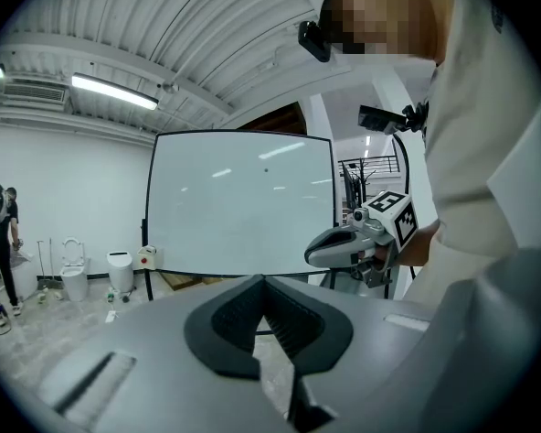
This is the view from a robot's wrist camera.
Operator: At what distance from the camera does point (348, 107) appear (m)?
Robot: 2.380 m
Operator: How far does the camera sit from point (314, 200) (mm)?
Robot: 840 mm
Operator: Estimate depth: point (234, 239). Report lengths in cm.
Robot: 77.1 cm
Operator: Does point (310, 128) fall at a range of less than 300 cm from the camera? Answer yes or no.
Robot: yes
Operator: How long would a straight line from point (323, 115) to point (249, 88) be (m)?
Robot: 1.351 m
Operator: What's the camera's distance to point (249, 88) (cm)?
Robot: 144.4 cm
